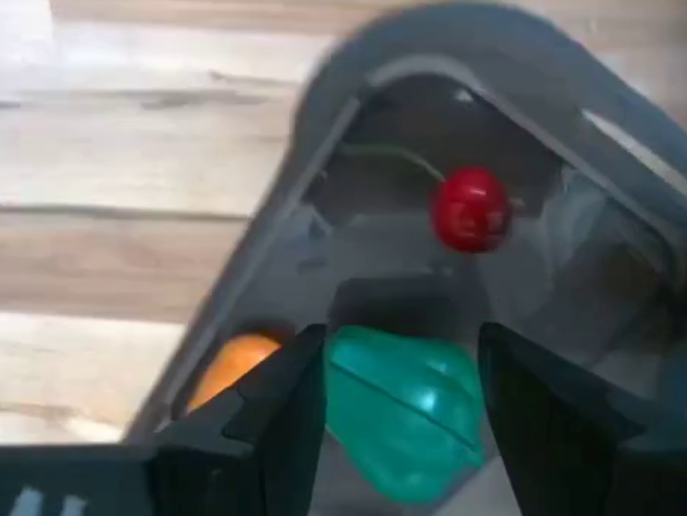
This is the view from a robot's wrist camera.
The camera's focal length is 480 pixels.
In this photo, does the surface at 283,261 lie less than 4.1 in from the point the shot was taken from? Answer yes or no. No
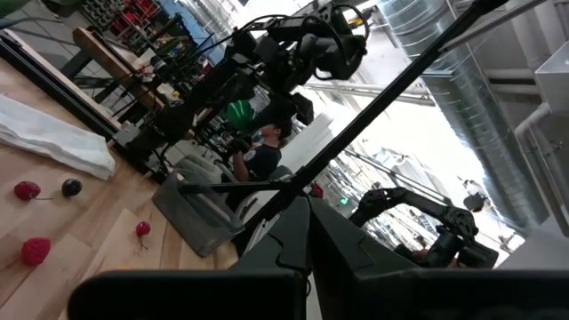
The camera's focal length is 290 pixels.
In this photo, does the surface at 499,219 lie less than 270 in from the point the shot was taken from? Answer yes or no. Yes
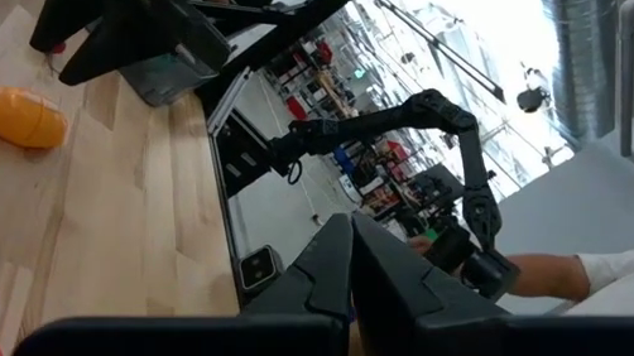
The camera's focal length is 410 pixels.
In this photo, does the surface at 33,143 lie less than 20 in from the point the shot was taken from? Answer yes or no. Yes
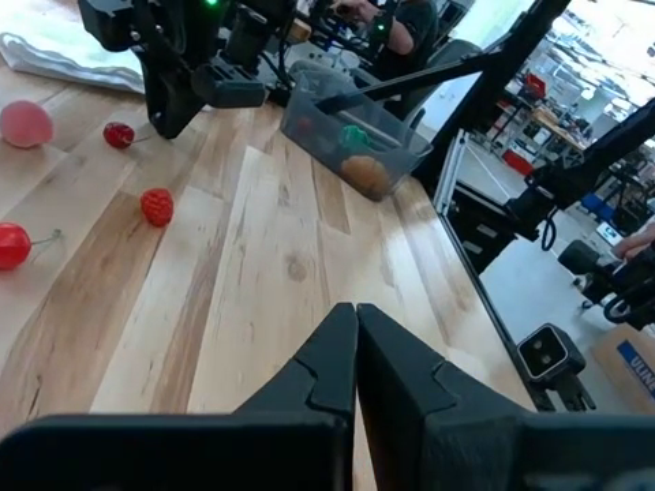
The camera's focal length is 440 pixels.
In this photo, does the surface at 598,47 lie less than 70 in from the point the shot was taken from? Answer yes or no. No
